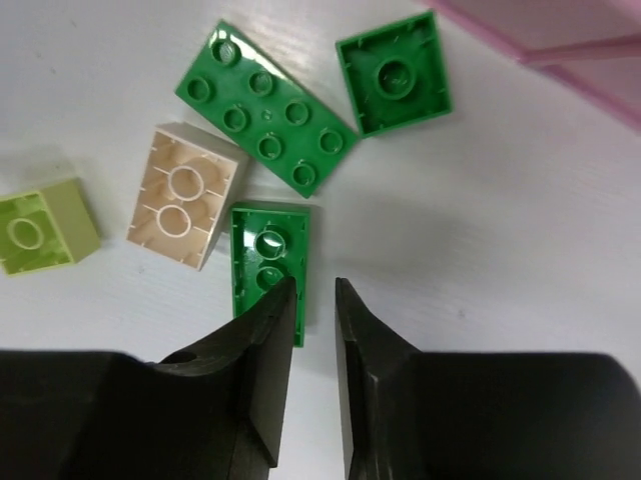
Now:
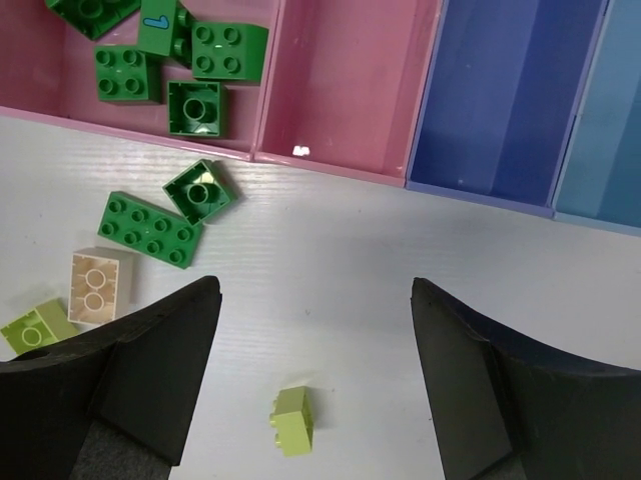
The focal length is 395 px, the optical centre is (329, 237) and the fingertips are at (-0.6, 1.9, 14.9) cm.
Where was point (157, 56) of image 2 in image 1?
out of view
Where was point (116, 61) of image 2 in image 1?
out of view
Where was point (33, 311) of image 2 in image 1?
[35, 194]
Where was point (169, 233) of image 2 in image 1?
[305, 131]
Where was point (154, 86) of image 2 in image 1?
out of view
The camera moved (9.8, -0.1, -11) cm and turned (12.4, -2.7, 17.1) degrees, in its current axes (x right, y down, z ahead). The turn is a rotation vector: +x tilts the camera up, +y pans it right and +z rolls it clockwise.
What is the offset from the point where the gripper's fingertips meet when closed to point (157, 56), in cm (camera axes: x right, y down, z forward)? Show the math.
Match in image 1: out of view, so can't triangulate
Estimated depth ≈ 22.7 cm
Right of the camera ≈ -10.0 cm
Down from the camera ≈ -10.5 cm
From the fingertips = (right, down, depth) - fingertips = (-10.0, -10.5, 22.7) - (-0.6, 1.9, 14.9) = (-9.4, -12.4, 7.8) cm
Between the fingers? no
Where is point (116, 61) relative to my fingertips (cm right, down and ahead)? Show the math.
Match in image 1: out of view, so can't triangulate
Estimated depth ≈ 23.2 cm
Right of the camera ≈ -12.7 cm
Down from the camera ≈ -10.5 cm
From the fingertips = (right, down, depth) - fingertips = (-12.7, -10.5, 23.2) - (-0.6, 1.9, 14.9) = (-12.1, -12.4, 8.3) cm
Between the fingers? no
